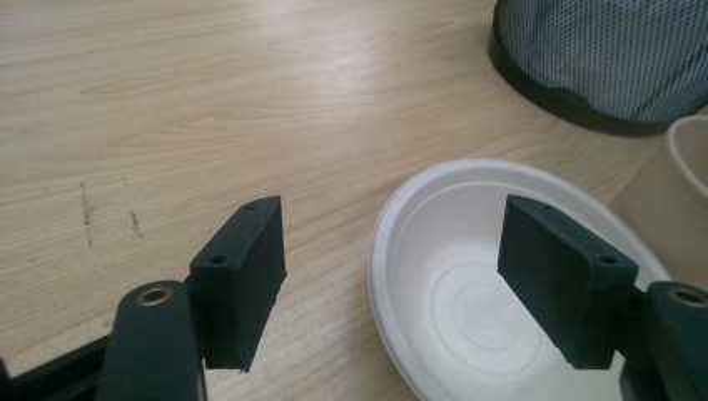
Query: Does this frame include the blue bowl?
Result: Nope.
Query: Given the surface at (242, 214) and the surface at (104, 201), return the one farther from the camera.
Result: The surface at (104, 201).
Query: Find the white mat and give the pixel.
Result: Not found.
